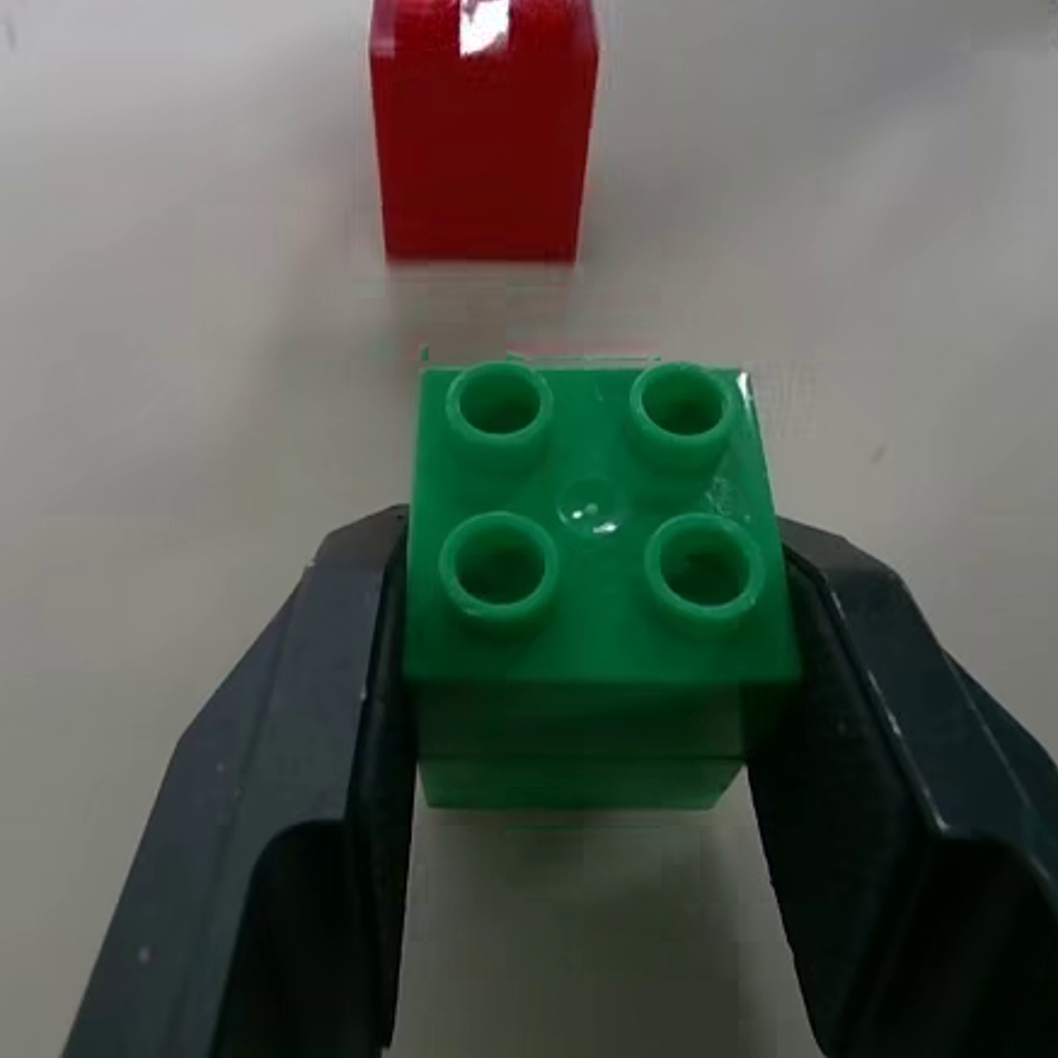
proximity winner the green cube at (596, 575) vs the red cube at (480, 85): The green cube.
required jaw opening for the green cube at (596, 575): 0.031m.
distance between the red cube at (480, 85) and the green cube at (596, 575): 0.093m.
